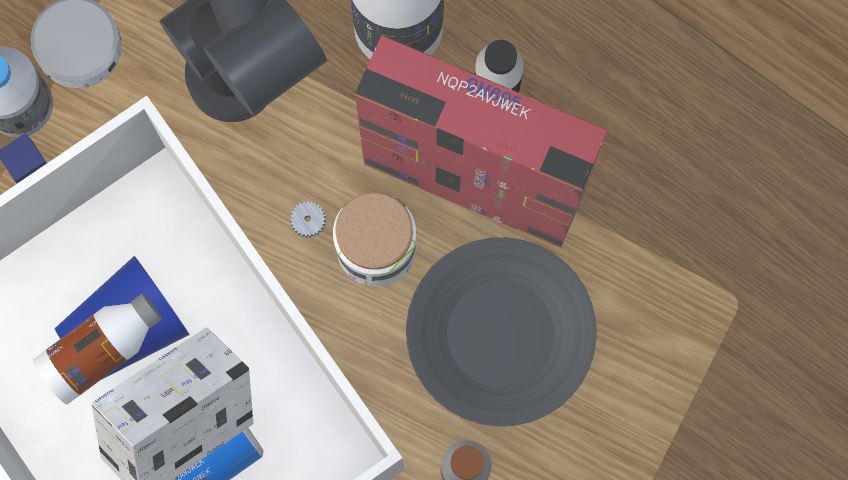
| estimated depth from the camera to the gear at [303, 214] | 215 centimeters |
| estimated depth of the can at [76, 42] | 215 centimeters |
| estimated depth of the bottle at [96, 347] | 200 centimeters |
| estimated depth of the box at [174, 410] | 194 centimeters |
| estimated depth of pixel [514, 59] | 206 centimeters |
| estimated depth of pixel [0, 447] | 202 centimeters |
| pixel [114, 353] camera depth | 200 centimeters |
